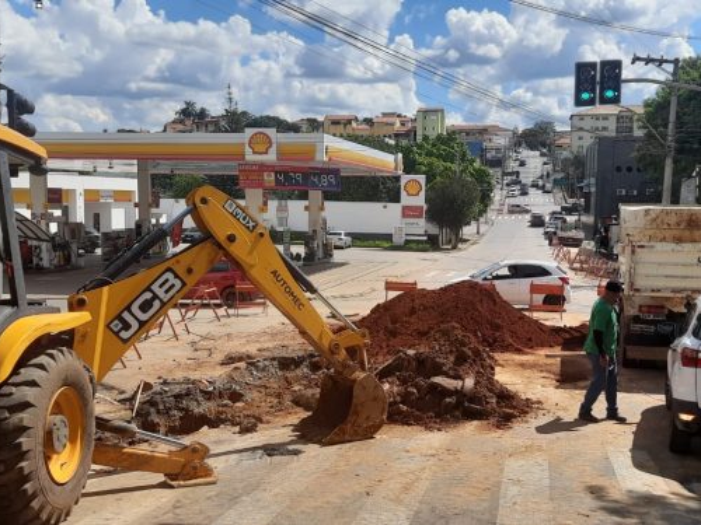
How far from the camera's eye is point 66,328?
6.44 m

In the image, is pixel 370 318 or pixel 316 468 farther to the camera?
pixel 370 318

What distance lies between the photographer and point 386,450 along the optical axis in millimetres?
8446

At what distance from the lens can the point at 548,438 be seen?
9.11 meters

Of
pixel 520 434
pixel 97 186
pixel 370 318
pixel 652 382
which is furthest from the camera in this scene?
pixel 97 186

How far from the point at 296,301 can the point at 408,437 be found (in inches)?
80.1

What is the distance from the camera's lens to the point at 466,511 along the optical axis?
647 centimetres

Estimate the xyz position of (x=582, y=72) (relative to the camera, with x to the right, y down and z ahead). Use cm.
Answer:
(623, -512, 2170)

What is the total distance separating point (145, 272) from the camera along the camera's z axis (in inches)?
307

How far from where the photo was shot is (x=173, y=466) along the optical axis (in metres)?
7.10

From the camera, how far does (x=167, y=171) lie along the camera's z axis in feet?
160

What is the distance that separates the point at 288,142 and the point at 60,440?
28973mm

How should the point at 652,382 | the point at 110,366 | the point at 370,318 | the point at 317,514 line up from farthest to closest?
1. the point at 370,318
2. the point at 652,382
3. the point at 110,366
4. the point at 317,514

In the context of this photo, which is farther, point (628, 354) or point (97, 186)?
point (97, 186)

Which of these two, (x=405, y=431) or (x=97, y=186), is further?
(x=97, y=186)

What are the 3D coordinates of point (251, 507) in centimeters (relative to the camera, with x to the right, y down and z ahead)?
(-79, 196, 652)

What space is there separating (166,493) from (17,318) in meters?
2.03

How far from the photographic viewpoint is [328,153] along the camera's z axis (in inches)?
1364

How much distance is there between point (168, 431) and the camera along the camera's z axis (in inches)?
372

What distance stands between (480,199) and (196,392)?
64.8 meters

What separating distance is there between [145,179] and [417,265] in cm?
1574

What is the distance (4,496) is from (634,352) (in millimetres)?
11165

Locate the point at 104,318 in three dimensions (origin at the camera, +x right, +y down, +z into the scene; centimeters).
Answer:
(-225, 51, 753)
